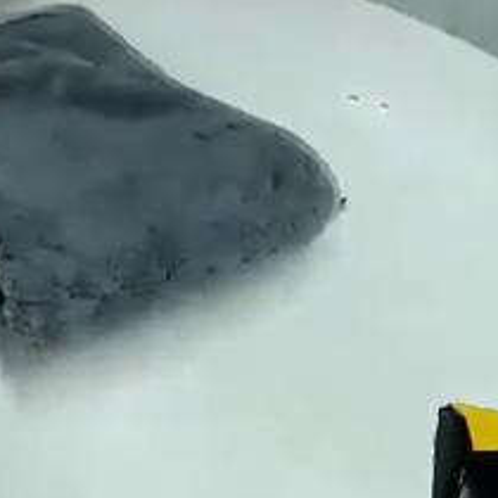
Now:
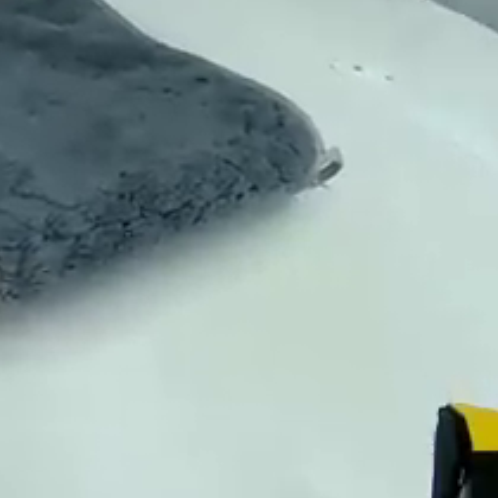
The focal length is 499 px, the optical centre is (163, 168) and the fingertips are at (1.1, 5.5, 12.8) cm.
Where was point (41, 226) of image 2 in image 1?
[69, 283]
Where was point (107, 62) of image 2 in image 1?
[131, 106]
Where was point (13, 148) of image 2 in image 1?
[40, 195]
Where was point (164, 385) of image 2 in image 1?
[180, 425]
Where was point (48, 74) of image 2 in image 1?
[72, 117]
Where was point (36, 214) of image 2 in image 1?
[65, 269]
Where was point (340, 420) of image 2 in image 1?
[344, 449]
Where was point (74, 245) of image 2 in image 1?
[101, 303]
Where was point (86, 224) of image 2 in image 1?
[113, 283]
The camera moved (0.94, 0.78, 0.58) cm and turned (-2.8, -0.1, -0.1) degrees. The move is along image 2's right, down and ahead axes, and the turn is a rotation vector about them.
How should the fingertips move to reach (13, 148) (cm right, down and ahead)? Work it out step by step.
Match in image 1: (40, 195)
Lens distortion: too large to triangulate
Depth ≈ 22.2 cm
Right of the camera ≈ -6.9 cm
Down from the camera ≈ -0.9 cm
Offset = (right, down, depth) − fingertips = (-6.9, -0.9, 22.2) − (1.1, 5.5, 12.8) = (-8.0, -6.4, 9.4) cm
Would the fingertips close on that exact spot? no
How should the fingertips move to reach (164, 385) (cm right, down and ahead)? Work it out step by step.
Match in image 1: (180, 425)
Lens distortion: too large to triangulate
Depth ≈ 17.5 cm
Right of the camera ≈ 0.1 cm
Down from the camera ≈ 8.1 cm
Offset = (right, down, depth) − fingertips = (0.1, 8.1, 17.5) − (1.1, 5.5, 12.8) = (-1.0, 2.6, 4.7) cm
Would the fingertips close on that exact spot? no
